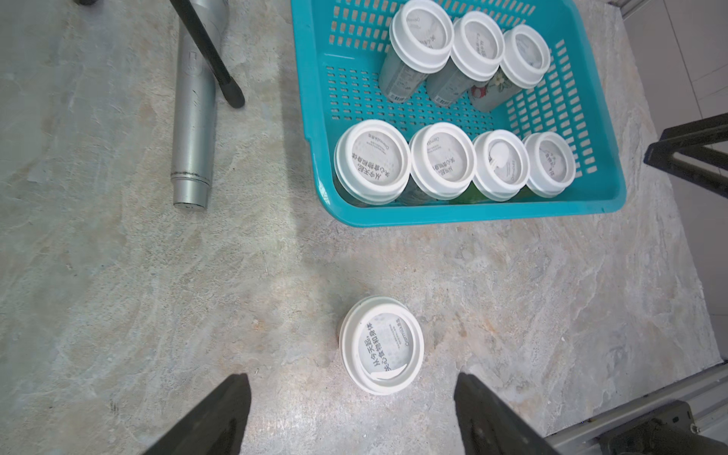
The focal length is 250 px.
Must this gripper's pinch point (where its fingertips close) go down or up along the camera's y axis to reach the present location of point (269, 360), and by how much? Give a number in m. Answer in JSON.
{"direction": "down", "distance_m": 0.058}

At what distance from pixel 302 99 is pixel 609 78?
0.654m

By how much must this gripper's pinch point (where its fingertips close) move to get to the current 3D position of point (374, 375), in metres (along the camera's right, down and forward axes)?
(0.015, 0.049, 0.098)

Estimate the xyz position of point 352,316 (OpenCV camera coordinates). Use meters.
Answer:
(-0.002, 0.059, 0.202)

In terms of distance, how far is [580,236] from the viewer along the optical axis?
39.7 centimetres

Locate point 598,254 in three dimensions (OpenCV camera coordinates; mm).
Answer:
(386, 26, 403)

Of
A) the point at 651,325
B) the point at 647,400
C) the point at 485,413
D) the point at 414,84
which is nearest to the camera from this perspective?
the point at 485,413

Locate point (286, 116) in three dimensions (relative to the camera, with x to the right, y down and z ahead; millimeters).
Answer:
(-78, -126, 287)

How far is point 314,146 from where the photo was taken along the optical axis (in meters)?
0.182

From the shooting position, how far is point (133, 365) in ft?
0.682

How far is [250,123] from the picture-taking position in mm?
273

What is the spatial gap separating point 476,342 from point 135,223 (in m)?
0.375

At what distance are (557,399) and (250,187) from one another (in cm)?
45.1

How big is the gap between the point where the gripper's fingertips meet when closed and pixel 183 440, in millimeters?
54

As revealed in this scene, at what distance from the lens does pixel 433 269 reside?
0.308m

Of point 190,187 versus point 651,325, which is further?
point 651,325

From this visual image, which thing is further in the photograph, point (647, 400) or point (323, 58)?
point (647, 400)

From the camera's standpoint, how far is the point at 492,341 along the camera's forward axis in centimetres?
31.5

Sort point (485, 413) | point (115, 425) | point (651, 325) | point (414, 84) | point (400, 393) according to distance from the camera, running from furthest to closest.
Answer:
point (651, 325)
point (414, 84)
point (400, 393)
point (115, 425)
point (485, 413)

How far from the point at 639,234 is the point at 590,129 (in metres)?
0.285

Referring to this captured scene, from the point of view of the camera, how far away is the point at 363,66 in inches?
12.87

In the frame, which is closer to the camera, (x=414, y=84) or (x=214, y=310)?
(x=214, y=310)

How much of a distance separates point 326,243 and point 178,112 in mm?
176

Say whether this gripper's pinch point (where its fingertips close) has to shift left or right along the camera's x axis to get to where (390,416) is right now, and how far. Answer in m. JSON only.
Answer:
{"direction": "right", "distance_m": 0.037}

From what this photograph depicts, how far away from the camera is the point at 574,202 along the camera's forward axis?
0.252 meters

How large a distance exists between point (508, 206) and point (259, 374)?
264mm

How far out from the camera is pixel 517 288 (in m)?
0.341
